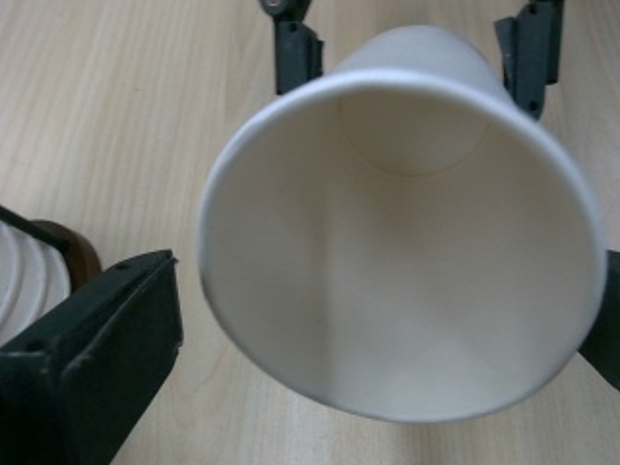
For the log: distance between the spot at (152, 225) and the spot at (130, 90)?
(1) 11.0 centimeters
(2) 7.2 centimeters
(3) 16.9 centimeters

1

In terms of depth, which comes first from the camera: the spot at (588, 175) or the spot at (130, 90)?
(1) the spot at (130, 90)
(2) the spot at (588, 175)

2

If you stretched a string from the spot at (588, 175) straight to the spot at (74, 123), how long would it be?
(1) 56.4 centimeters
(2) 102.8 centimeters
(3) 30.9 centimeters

3

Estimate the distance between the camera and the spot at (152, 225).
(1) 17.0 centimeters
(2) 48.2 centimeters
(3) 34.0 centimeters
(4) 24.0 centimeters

4

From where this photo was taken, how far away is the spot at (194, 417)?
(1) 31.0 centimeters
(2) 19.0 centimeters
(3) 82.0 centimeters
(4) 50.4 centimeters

2

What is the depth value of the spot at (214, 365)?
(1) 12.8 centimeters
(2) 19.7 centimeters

2

